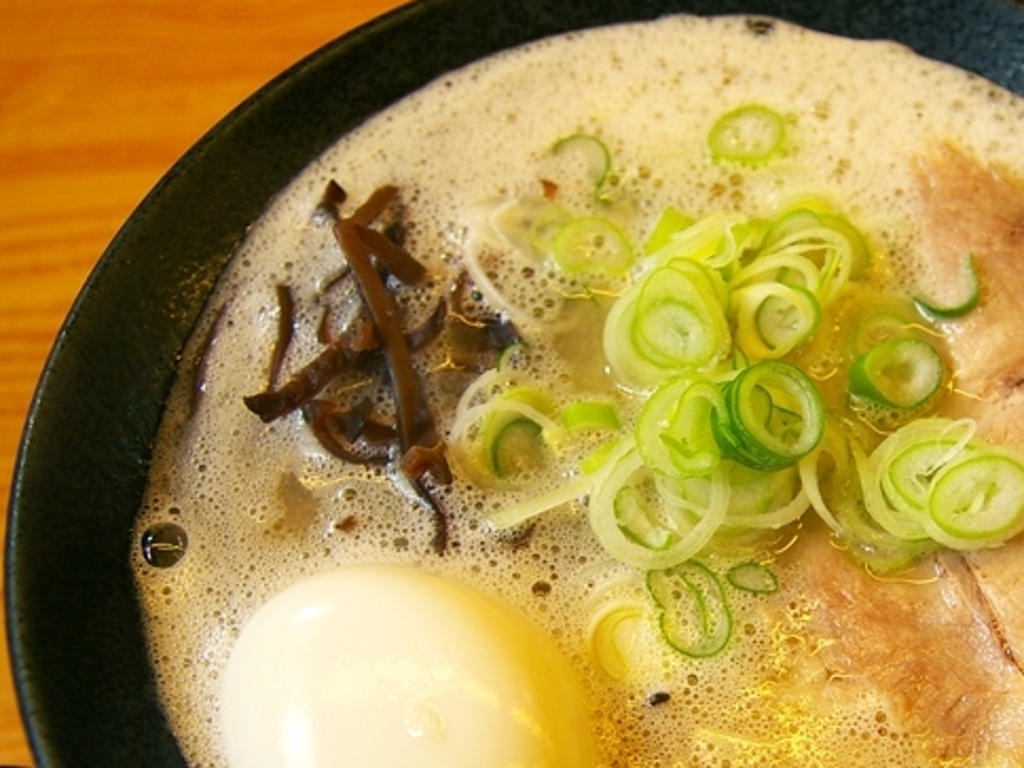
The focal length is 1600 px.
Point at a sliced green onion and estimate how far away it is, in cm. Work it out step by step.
Position in the image: (637, 529)
Opposite edges: (591, 489), (709, 540)
Span in the image = sqrt((709 - 591)^2 + (540 - 489)^2) = 129 px
Actual span ≈ 1.9 cm
Distance = focal length * actual span / span in the image = 1600 * 1.9 / 129 = 23.6 cm
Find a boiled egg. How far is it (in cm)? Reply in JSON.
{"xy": [405, 735], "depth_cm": 20.4}
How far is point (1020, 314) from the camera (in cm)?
24.8
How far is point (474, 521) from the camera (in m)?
0.237
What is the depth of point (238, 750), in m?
0.211
